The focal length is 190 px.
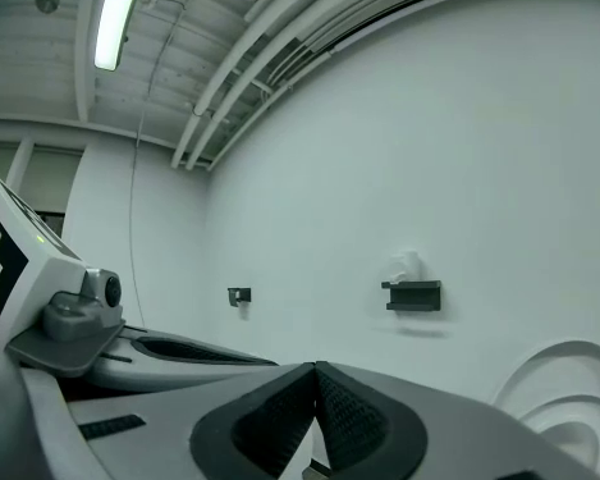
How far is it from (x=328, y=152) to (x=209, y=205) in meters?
1.85

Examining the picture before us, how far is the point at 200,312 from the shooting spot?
1.99 metres

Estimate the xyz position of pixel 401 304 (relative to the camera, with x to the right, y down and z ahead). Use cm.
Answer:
(31.7, 19.6, 53.4)

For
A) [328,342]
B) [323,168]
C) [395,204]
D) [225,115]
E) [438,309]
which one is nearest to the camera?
[438,309]

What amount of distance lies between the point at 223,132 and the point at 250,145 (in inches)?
32.07

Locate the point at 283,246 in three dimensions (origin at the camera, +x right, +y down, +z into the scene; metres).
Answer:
(-0.096, 0.036, 1.110)

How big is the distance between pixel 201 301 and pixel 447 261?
2314 millimetres

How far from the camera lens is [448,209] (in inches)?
20.91

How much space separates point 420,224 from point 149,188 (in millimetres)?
2672

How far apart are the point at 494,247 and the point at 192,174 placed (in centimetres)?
295.9

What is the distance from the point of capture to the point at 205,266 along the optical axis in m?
2.12

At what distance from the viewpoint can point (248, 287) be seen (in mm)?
1333

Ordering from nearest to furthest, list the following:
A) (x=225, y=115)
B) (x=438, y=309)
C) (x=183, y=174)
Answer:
(x=438, y=309) → (x=225, y=115) → (x=183, y=174)

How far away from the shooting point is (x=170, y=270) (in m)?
1.94

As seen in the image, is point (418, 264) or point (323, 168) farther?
point (323, 168)

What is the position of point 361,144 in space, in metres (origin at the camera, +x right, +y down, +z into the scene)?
(0.271, -0.445, 0.827)

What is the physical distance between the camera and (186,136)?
172.7 cm

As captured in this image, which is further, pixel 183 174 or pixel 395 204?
pixel 183 174

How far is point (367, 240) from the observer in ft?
2.40

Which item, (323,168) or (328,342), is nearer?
(328,342)

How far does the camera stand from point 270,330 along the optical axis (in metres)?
1.09

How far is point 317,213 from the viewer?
95.1cm

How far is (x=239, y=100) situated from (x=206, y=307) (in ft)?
7.42
